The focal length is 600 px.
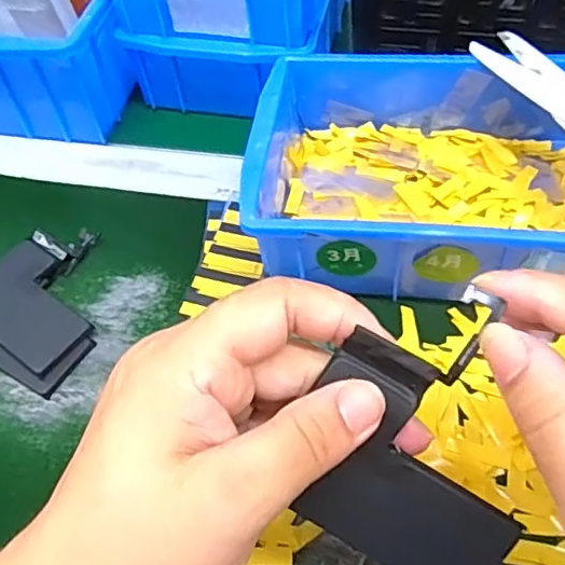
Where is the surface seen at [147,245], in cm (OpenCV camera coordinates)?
(-7.9, -2.2, 35.4)

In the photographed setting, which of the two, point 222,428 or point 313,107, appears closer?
point 222,428

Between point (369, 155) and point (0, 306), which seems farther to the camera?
point (369, 155)

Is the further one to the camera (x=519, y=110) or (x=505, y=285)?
(x=519, y=110)

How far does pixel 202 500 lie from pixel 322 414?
3.9cm

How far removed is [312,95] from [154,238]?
129 millimetres

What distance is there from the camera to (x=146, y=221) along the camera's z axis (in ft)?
1.19

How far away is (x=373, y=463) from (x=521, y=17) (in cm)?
27.6

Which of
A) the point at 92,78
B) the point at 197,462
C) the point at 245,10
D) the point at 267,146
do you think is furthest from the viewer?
the point at 92,78

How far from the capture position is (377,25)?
0.36m

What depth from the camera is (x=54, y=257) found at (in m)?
0.34

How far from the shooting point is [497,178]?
33.7 centimetres

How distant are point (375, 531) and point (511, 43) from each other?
26.6 centimetres

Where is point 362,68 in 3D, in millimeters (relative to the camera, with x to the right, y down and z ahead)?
(49, -131, 359)

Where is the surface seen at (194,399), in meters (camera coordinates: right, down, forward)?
(-0.023, 0.030, 0.159)

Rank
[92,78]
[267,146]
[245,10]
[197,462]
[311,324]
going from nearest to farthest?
[197,462] → [311,324] → [267,146] → [245,10] → [92,78]

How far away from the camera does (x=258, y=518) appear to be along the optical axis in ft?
0.50

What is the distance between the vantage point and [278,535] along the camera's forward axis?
256mm

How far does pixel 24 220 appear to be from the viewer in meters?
0.37

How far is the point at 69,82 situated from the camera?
0.36 meters

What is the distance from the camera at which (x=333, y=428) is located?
0.17 m

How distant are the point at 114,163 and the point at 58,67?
68 millimetres
